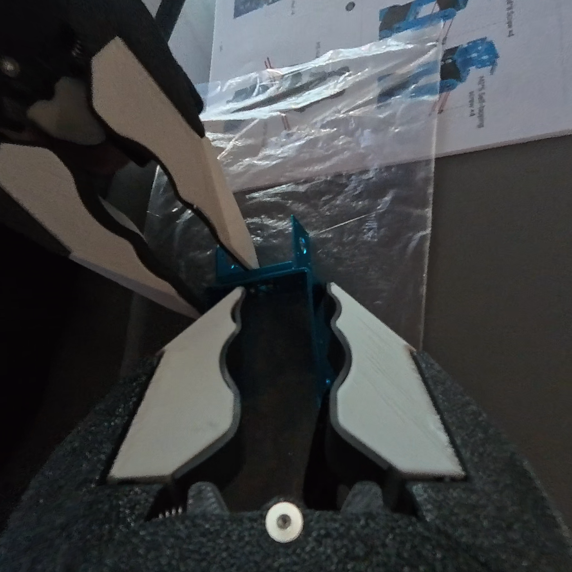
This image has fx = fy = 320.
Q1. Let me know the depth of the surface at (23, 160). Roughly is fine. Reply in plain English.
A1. The surface at (23, 160) sits 13 cm from the camera.

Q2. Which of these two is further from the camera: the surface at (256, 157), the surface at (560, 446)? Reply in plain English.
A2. Depth comparison of the surface at (256, 157) and the surface at (560, 446): the farther is the surface at (256, 157).

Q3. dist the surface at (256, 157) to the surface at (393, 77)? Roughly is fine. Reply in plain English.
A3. The distance from the surface at (256, 157) to the surface at (393, 77) is 8 cm.

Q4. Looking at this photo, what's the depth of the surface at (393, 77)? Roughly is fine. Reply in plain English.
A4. As far as I can tell, the surface at (393, 77) is 18 cm from the camera.

